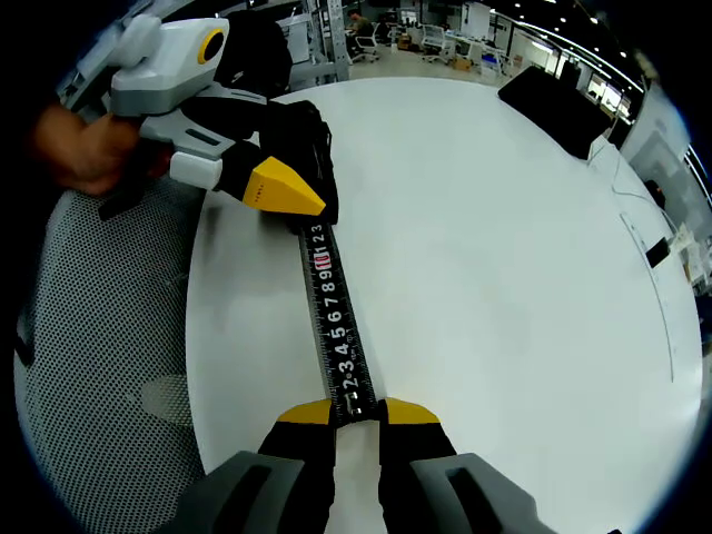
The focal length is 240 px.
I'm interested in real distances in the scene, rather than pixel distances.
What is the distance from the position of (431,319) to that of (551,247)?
14.5 cm

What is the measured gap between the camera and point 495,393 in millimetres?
121

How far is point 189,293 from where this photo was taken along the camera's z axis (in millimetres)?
166

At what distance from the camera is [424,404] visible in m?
0.124

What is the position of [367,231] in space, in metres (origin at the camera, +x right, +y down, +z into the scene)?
(0.007, -0.038, 0.177)

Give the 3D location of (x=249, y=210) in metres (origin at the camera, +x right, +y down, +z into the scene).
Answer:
(-0.103, -0.067, 0.198)

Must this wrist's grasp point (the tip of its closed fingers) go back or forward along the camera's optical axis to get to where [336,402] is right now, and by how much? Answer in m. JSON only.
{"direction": "back", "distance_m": 0.020}

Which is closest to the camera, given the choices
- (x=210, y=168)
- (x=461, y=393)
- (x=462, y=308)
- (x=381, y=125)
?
(x=210, y=168)

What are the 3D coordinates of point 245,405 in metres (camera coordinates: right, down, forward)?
(-0.075, 0.082, 0.127)

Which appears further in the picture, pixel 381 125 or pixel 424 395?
pixel 381 125

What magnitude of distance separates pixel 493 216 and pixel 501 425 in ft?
0.552

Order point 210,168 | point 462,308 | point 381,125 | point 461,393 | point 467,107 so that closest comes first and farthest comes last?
point 210,168
point 461,393
point 462,308
point 381,125
point 467,107

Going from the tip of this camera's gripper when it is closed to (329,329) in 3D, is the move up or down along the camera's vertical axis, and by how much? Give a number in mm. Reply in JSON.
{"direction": "up", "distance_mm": 36}

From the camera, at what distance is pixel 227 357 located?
0.465 feet

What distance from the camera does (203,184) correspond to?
0.354 feet

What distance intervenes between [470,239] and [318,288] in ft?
0.401

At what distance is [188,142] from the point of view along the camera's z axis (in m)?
0.091

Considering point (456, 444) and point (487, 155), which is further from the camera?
point (487, 155)

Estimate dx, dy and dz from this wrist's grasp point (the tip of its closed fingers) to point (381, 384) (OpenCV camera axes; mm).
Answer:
(9, 0, 6)

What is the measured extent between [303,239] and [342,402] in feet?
0.365

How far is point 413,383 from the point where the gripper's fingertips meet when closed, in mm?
29

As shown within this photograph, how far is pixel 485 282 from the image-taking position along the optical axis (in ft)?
0.505

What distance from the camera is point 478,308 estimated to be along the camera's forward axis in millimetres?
146

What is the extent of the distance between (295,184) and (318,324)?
83 millimetres

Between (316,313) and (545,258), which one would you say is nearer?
(316,313)

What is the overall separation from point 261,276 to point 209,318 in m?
0.055

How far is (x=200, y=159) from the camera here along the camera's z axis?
9.7 centimetres
